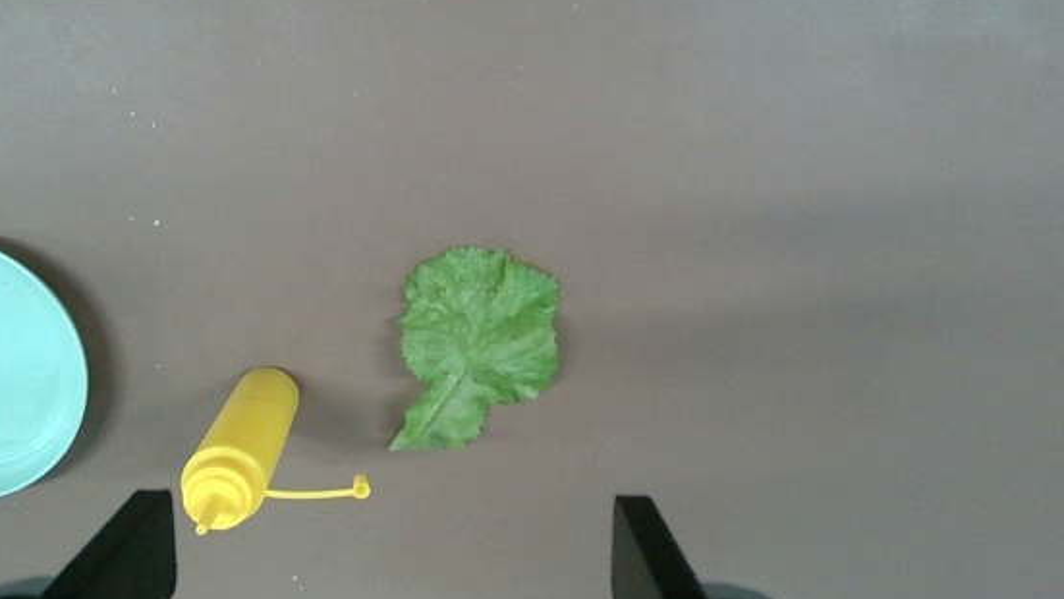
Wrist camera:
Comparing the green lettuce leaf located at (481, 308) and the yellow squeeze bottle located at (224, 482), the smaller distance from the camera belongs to the yellow squeeze bottle.
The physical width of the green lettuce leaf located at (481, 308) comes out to 4.3 in.
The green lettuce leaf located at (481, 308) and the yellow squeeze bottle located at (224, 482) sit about 8.3 in from each other.
